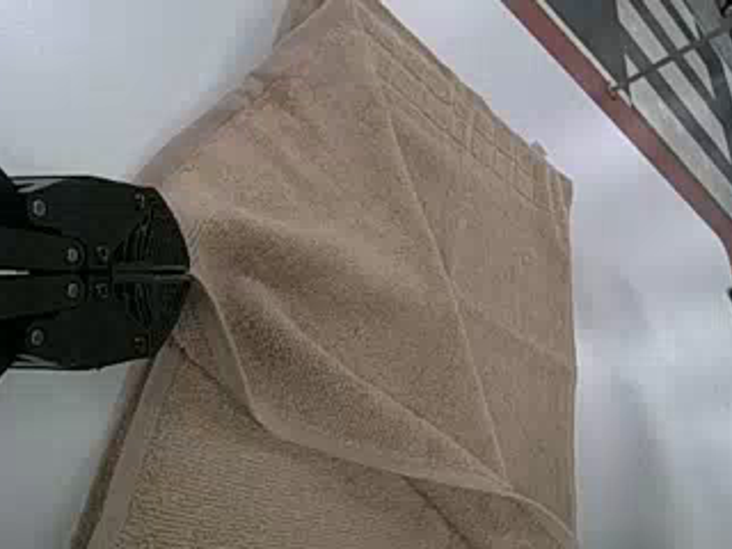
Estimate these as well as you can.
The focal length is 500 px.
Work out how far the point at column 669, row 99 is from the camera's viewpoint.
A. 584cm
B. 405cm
B.

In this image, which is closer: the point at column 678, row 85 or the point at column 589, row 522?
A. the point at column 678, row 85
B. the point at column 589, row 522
B.

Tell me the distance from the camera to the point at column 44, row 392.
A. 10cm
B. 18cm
B.

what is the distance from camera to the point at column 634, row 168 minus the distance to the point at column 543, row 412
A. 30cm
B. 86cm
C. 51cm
A.

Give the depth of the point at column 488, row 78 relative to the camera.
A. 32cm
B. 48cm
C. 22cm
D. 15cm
B.

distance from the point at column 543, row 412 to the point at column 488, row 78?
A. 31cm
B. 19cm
A.

